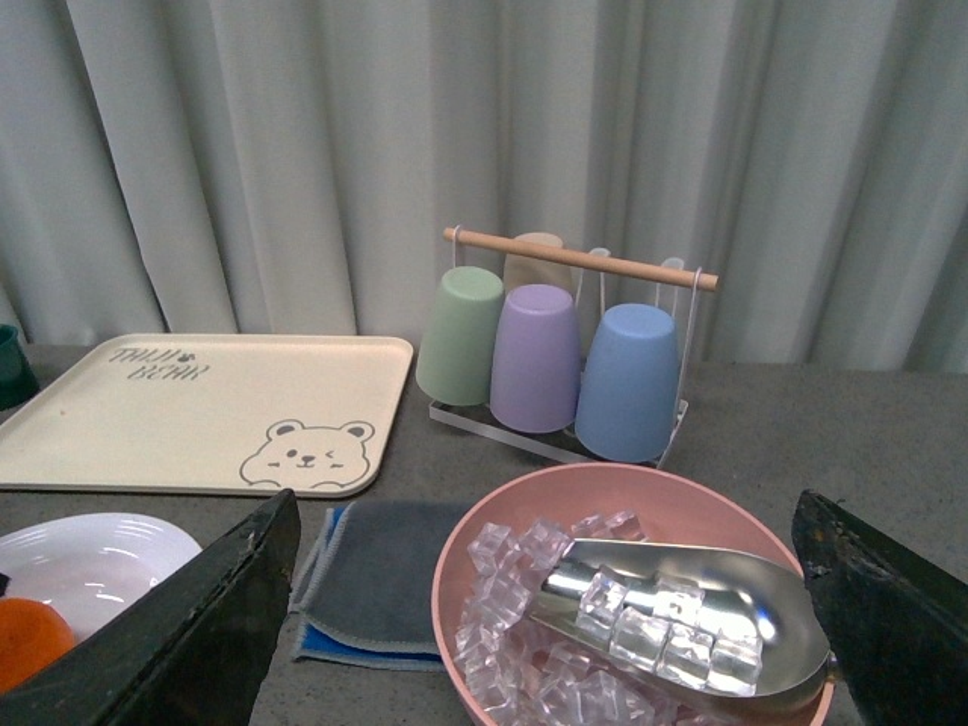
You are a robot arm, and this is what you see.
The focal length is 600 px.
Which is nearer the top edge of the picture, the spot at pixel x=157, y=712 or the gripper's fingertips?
the gripper's fingertips

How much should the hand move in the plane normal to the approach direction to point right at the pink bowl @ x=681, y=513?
4.6in to the right, 7.9in down

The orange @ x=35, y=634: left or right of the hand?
left

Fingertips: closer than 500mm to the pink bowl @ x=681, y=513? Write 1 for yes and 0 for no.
1

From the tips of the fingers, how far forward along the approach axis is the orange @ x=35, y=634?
5.8in

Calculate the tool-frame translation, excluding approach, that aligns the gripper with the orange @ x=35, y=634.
10.6in to the left, 9.3in down

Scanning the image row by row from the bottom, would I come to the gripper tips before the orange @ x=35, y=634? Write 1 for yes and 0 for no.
0

